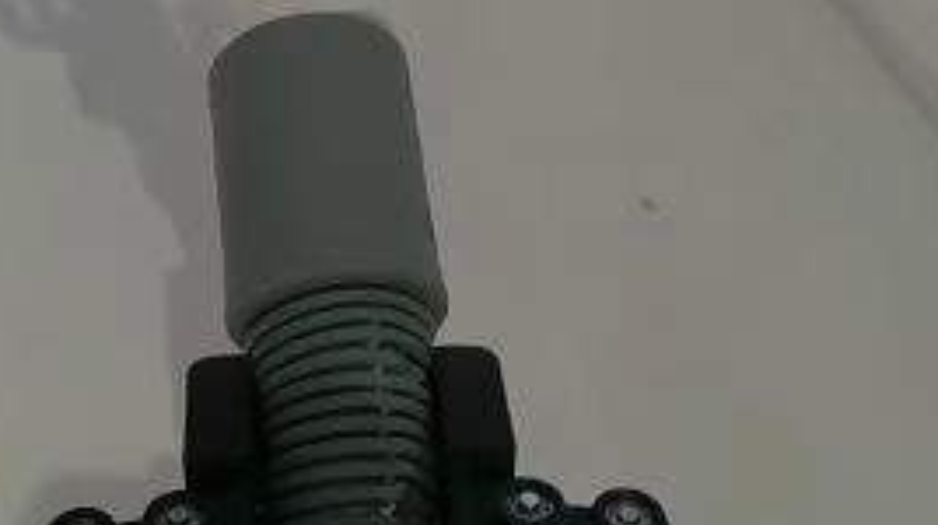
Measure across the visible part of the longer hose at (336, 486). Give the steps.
Actual size: about 1.9 cm
Endpoints: (269, 487), (437, 485)
Size in pixels = sqrt((437 - 269)^2 + (487 - 485)^2) = 168 px
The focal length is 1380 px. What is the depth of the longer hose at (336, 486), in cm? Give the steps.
Distance from the camera = focal length * actual size / size in pixels = 1380 * 1.9 / 168 = 15.6 cm
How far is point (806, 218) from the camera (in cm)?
44.3
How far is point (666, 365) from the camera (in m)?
0.393
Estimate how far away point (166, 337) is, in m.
0.333
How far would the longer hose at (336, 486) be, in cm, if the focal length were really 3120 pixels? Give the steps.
Distance from the camera = focal length * actual size / size in pixels = 3120 * 1.9 / 168 = 35.3 cm
